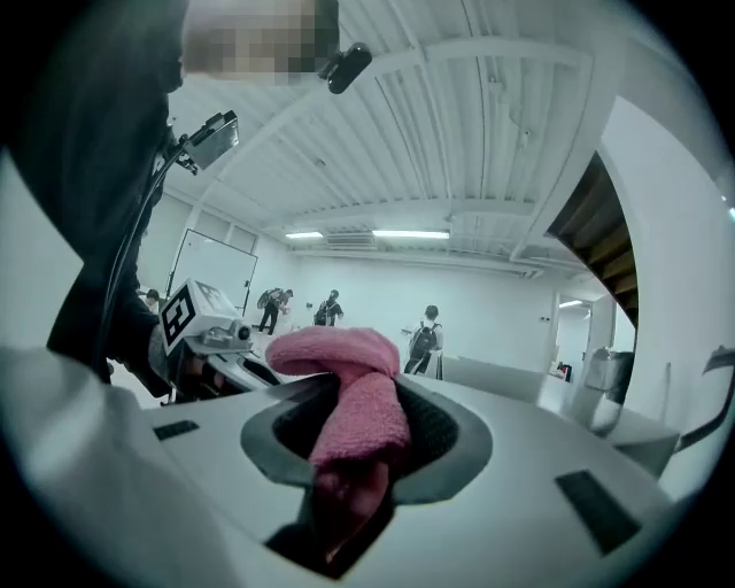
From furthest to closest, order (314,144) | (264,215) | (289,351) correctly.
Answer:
(264,215) > (314,144) > (289,351)

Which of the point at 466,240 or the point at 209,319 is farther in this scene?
the point at 466,240

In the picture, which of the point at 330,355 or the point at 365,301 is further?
the point at 365,301

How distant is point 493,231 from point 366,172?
2.104 metres

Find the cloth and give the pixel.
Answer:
[351,395]

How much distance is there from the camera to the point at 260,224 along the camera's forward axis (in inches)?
161.90

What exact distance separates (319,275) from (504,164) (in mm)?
4437

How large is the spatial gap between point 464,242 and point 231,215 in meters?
5.352

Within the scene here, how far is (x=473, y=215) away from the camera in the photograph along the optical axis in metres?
1.926

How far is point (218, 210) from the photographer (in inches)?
128.12

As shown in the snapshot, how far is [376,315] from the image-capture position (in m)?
3.791

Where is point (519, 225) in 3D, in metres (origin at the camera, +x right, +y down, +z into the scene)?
(2.209, -0.930, 1.912)

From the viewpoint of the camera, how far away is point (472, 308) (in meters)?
3.000

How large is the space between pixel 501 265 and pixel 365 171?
269.8cm

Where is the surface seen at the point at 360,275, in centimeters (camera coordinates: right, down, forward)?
(-12.1, -37.6, 415.7)

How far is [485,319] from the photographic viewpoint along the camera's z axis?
112.57 inches

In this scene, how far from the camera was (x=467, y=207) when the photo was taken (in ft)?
6.214

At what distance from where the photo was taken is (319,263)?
477.1 cm
